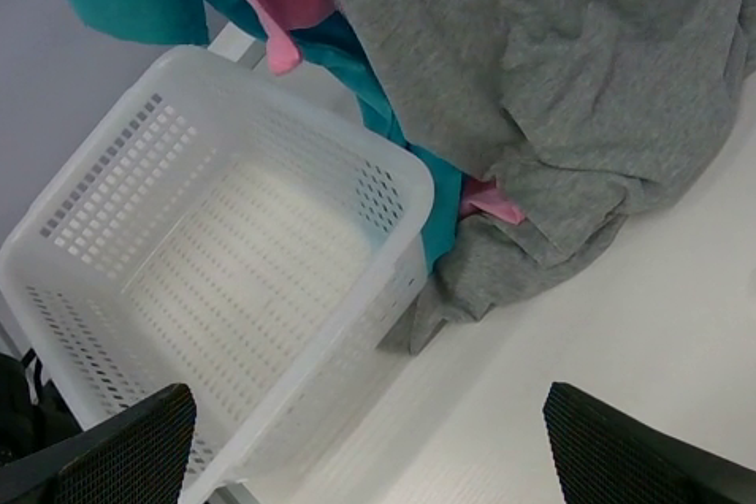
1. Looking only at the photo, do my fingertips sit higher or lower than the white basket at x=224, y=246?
lower
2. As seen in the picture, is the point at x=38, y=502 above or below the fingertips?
below
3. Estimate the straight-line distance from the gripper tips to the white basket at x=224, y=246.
440 mm
